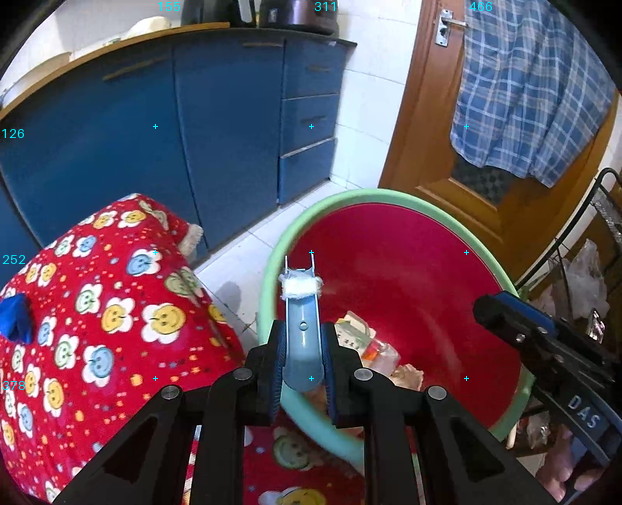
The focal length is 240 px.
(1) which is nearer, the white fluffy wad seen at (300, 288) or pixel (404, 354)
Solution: The white fluffy wad seen at (300, 288).
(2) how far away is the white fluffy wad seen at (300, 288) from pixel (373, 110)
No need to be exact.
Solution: Approx. 1.07 m.
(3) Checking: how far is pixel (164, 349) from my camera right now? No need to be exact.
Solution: Approx. 0.14 m.
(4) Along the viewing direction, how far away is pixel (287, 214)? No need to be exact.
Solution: Approx. 1.08 m.
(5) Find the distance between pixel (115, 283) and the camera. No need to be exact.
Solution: Approx. 0.17 m.
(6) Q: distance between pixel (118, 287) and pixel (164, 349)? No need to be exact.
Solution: Approx. 0.09 m.
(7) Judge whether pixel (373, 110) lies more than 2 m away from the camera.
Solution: No.
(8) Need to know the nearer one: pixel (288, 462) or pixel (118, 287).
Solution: Pixel (288, 462).
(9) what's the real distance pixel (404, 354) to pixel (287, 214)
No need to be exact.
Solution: Approx. 0.87 m.
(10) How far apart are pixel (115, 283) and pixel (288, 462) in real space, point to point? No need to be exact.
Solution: Approx. 0.21 m.
